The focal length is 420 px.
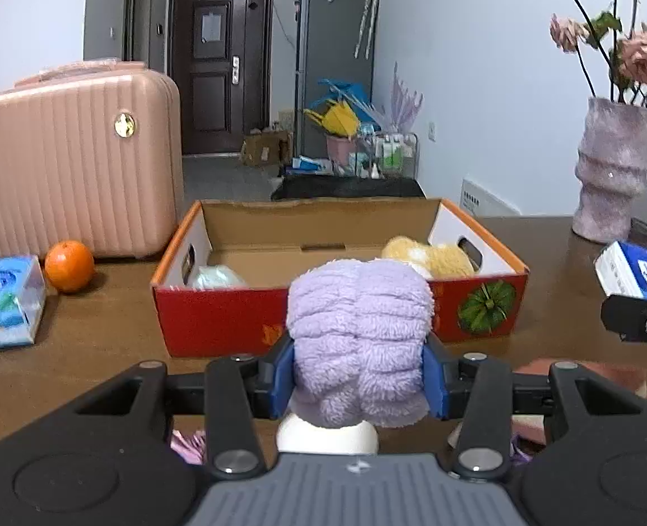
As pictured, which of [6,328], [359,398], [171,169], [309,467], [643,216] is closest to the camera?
[309,467]

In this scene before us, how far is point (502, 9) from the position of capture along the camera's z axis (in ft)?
3.728

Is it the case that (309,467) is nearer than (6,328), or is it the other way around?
(309,467)

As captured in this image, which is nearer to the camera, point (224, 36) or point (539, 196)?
point (539, 196)

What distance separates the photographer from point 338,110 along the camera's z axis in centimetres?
256.6

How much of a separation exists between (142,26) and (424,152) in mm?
3096

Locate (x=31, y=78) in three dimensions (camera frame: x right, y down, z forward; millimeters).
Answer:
(-424, -249, 446)

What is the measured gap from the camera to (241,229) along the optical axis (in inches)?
20.96

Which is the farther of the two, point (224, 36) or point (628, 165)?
point (224, 36)

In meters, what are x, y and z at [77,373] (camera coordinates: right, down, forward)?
(-0.217, 0.099, 0.314)

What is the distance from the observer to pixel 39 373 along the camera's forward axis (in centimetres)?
30.5

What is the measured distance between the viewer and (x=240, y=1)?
3.894 meters

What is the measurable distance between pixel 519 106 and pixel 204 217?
1082mm

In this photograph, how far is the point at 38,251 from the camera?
469 millimetres

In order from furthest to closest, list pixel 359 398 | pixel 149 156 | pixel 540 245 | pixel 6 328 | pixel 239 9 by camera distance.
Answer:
pixel 239 9 > pixel 540 245 > pixel 149 156 > pixel 6 328 > pixel 359 398

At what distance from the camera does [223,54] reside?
13.584 ft

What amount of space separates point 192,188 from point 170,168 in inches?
127.05

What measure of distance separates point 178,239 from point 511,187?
1162mm

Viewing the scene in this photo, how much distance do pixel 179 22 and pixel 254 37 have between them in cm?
87.9

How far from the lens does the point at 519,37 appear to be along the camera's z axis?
1082mm

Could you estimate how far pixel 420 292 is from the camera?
14.4 cm

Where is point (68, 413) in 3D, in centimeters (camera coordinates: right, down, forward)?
(-5.2, 3.1, 6.9)

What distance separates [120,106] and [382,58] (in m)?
2.535
